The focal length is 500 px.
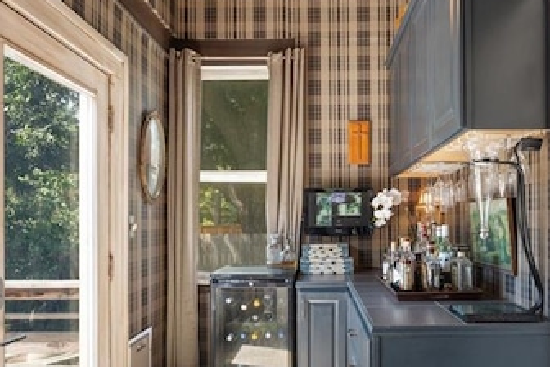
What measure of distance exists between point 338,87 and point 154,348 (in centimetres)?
232

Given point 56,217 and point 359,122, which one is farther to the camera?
point 359,122

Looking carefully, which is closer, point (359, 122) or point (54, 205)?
point (54, 205)

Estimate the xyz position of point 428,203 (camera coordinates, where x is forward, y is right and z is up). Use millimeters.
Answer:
(3334, 1049, -138)

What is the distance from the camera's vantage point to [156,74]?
3759mm

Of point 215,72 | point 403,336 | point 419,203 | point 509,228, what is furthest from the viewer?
point 215,72

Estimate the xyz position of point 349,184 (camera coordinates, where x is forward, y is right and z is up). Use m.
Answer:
(3.84, 0.58, -0.01)

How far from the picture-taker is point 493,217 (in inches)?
84.4

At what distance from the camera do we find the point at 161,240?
377 cm

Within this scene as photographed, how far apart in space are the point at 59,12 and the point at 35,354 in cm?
146

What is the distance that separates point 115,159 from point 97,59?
20.2 inches

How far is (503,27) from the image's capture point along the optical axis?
5.60 feet

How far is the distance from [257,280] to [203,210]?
3.39 feet

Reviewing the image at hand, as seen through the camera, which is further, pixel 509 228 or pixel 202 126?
pixel 202 126

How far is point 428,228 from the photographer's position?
284cm

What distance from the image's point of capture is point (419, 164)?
8.88 ft

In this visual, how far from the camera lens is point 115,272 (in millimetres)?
2836

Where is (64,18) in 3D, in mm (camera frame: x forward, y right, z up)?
(2462, -896, 700)

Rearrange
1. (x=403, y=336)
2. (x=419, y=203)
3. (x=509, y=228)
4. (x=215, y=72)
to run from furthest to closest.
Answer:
(x=215, y=72)
(x=419, y=203)
(x=509, y=228)
(x=403, y=336)

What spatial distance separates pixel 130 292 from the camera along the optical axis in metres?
3.12

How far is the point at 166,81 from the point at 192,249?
49.1 inches

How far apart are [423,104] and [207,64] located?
7.09 feet

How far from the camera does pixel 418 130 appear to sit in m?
2.50
